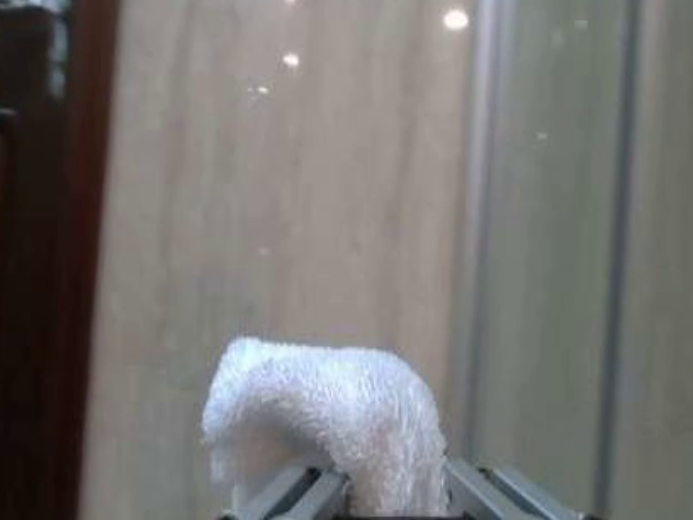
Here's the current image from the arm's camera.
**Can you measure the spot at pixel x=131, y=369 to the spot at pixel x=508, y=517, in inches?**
Just about 28.1in.

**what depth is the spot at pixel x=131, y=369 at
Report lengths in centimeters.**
76.3cm.

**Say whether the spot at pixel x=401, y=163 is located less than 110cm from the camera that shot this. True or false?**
True

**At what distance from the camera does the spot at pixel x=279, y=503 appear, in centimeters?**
14.6cm, roughly.

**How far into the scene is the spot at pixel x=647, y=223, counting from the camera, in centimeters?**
About 37.2cm.

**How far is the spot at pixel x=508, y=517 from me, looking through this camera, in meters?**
Its depth is about 0.137m.

